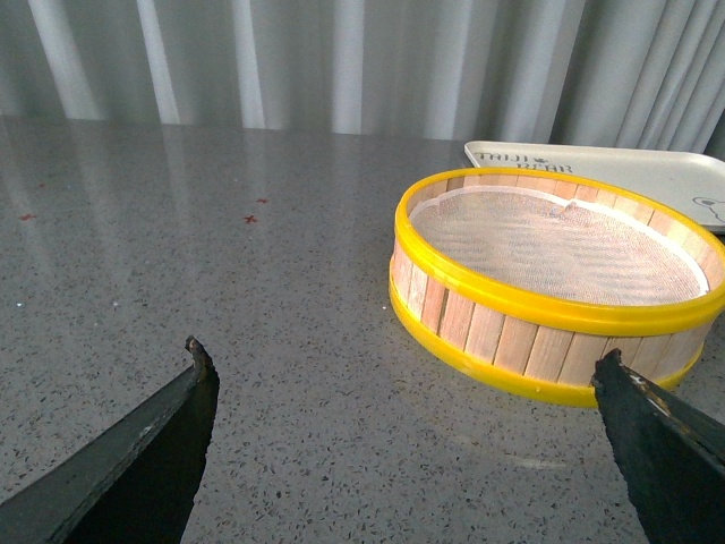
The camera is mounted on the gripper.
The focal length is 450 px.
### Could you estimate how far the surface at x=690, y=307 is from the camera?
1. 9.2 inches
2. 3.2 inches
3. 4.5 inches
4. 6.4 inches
1

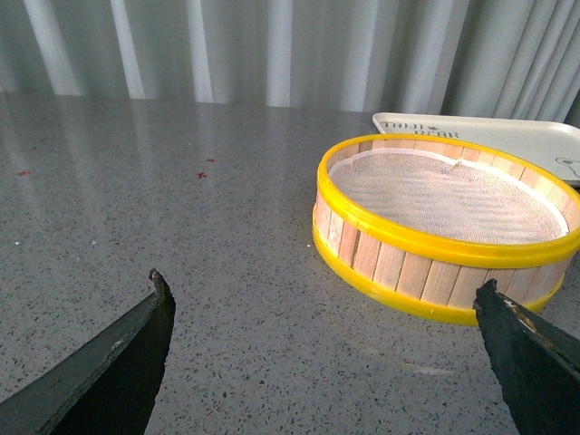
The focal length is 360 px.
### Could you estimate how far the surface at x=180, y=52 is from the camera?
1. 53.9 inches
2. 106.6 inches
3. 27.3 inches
3

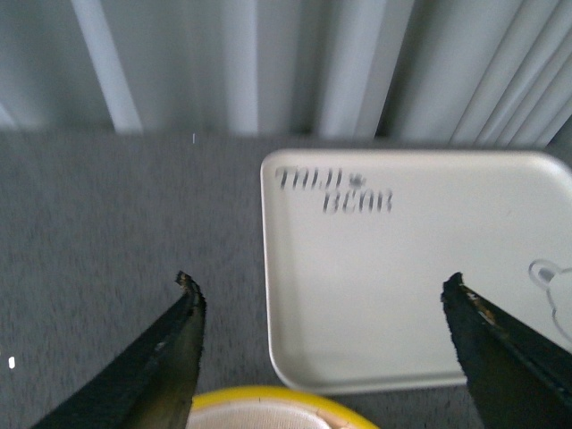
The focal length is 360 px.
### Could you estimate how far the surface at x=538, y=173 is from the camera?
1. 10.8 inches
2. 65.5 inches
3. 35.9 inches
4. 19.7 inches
4

